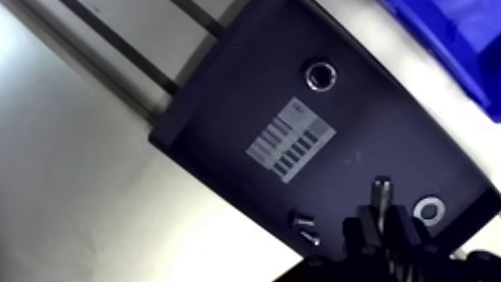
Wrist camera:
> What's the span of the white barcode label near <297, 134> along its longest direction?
Approx. 4.9cm
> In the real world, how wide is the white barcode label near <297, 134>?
Approx. 3.5cm
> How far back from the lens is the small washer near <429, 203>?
Approx. 27.8cm
